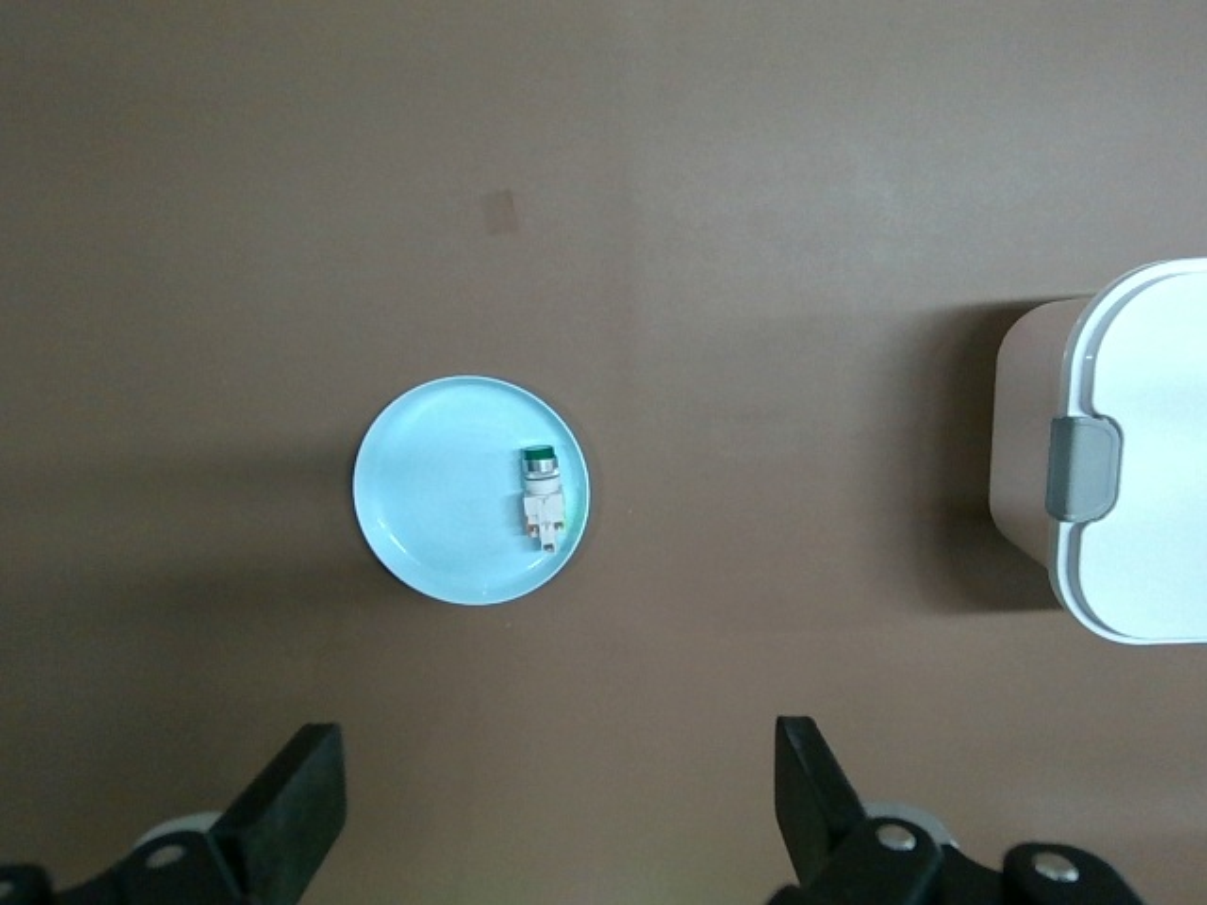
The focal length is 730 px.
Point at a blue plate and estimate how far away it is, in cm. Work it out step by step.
Pixel: (438, 494)
Edges: (353, 490), (589, 490)
Apparent size = 589 - 353 = 236 px
True size ≈ 18.5 cm
Depth = focal length × true size / apparent size = 730 × 18.5 / 236 = 57.2 cm
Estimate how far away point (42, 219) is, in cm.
54.4
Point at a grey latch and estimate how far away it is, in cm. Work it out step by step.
Pixel: (1087, 444)
Edges: (1080, 520), (1087, 416)
Apparent size = √((1087 - 1080)² + (520 - 416)²) = 104 px
True size ≈ 6.3 cm
Depth = focal length × true size / apparent size = 730 × 6.3 / 104 = 44.2 cm
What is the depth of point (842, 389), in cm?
57.7
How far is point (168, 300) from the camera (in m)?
0.556
